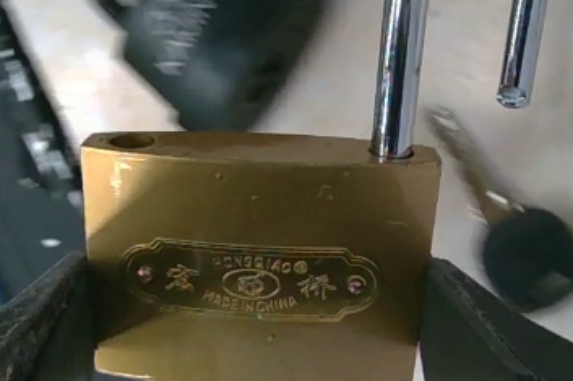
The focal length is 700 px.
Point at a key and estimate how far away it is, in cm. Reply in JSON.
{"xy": [531, 250], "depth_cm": 18.7}
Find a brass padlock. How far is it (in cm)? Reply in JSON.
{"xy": [258, 234], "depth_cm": 12.8}
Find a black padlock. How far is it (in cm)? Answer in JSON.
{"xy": [221, 23], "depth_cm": 19.7}
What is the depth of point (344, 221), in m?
0.128
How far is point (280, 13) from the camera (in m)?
0.190
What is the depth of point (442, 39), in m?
0.196
